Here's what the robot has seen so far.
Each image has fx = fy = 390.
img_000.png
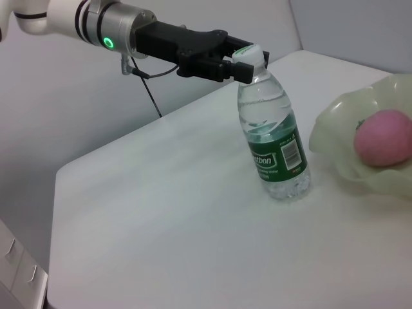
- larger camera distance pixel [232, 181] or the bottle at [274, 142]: Pixel [232, 181].
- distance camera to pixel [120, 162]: 0.727 meters.
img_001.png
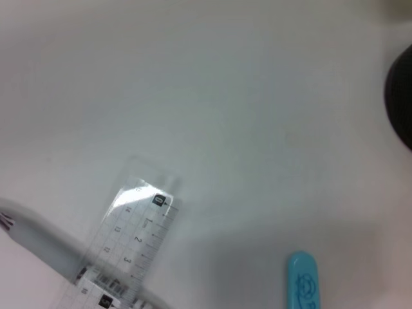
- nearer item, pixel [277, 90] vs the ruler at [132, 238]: The ruler at [132, 238].
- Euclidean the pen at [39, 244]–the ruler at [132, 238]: 0.042 meters.
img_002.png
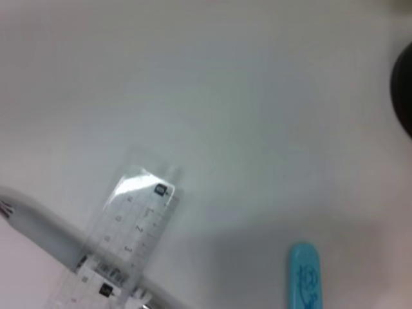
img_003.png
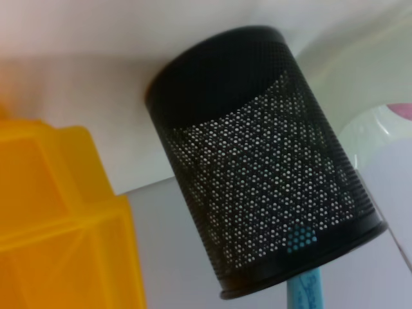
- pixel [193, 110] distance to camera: 0.171 meters.
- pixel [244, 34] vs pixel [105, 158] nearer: Pixel [244, 34].
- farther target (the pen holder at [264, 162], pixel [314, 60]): Pixel [314, 60].
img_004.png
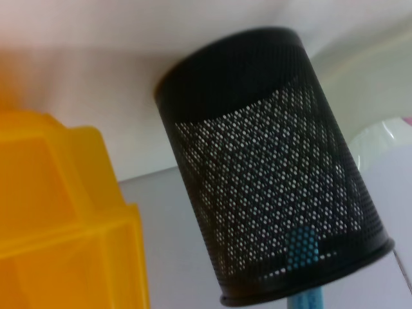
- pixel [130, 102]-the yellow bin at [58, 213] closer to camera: The yellow bin at [58, 213].
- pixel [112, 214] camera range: 0.116 meters.
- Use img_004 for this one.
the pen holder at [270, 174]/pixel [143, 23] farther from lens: The pen holder at [270, 174].
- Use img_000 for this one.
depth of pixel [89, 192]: 0.668 meters.
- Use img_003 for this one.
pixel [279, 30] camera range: 0.190 meters.
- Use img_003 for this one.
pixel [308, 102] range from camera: 0.178 meters.
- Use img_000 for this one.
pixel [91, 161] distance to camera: 0.783 meters.
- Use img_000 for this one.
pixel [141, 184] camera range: 0.629 meters.
